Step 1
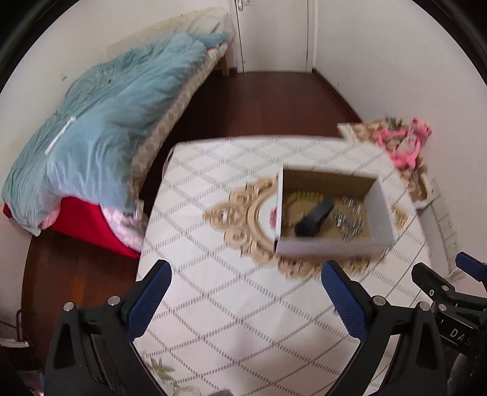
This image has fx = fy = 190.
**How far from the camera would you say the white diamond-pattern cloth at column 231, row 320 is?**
About 9.4 in from the camera.

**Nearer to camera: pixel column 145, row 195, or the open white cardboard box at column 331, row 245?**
I'd say the open white cardboard box at column 331, row 245.

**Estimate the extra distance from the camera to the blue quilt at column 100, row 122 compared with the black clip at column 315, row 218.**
Roughly 2.2 in.

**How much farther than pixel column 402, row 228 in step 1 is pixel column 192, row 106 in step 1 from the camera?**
Roughly 46.8 in.

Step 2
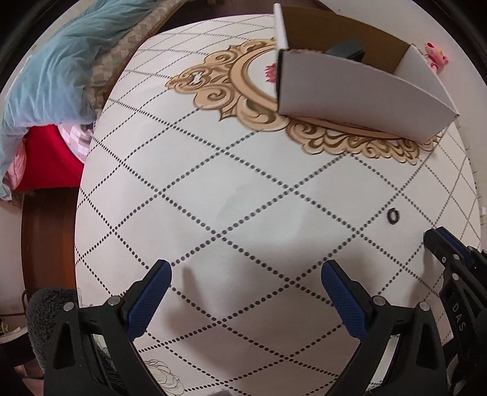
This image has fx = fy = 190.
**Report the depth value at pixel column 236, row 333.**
It's about 4.8 in away.

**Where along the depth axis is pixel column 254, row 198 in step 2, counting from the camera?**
Close to 5.5 in.

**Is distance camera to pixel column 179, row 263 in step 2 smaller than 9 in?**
Yep

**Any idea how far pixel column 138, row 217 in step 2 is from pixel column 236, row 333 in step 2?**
About 5.0 in apart.

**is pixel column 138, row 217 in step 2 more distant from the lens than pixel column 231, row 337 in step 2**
Yep

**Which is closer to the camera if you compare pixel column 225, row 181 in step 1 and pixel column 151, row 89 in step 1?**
Pixel column 225, row 181 in step 1 is closest.

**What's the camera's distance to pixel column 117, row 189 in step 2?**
Its depth is about 6.1 in.

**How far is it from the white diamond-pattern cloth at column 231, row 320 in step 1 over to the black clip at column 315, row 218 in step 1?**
Looks like 7.6 in.

